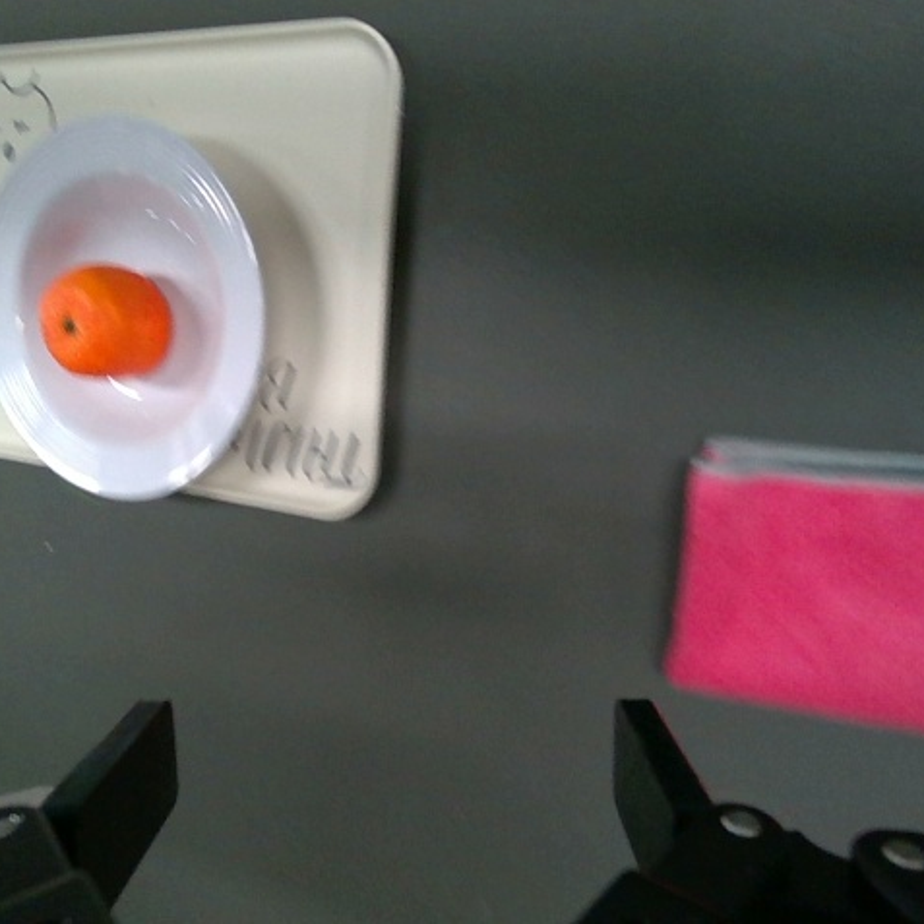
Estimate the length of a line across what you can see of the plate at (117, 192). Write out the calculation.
Physical size ~ 22.9 cm
Edges: (121, 117), (121, 498)
Size in pixels = 498 - 117 = 381 px
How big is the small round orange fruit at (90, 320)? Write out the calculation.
Physical size ~ 7.2 cm
Edges: (41, 320), (171, 320)
Size in pixels = 171 - 41 = 130 px
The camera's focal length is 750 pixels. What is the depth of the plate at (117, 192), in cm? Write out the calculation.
Depth = focal length * physical size / size in pixels = 750 * 22.9 / 381 = 45.1 cm
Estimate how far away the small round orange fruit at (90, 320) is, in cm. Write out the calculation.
Depth = focal length * physical size / size in pixels = 750 * 7.2 / 130 = 41.5 cm
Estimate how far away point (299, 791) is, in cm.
48.4
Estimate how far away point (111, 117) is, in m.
0.437
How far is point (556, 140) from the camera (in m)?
0.367
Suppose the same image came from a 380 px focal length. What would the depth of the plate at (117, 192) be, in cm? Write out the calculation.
Depth = focal length * physical size / size in pixels = 380 * 22.9 / 381 = 22.8 cm
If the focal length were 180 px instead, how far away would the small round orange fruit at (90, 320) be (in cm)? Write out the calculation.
Depth = focal length * physical size / size in pixels = 180 * 7.2 / 130 = 10.0 cm
